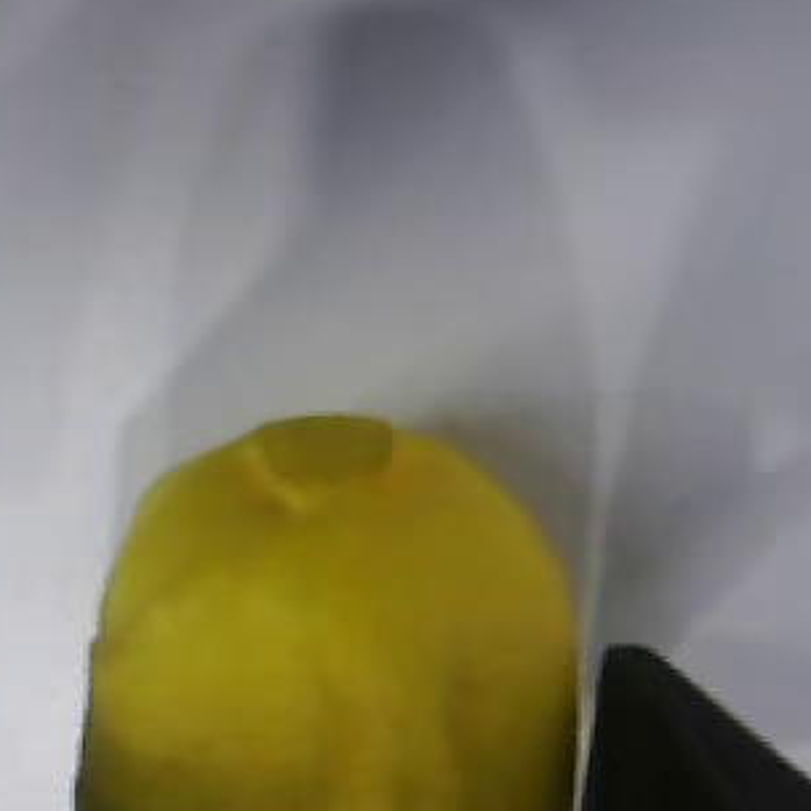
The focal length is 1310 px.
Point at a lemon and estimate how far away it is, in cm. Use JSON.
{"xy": [329, 780], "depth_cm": 9.5}
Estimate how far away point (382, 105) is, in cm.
12.5
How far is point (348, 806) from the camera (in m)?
0.095
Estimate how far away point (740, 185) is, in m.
0.118
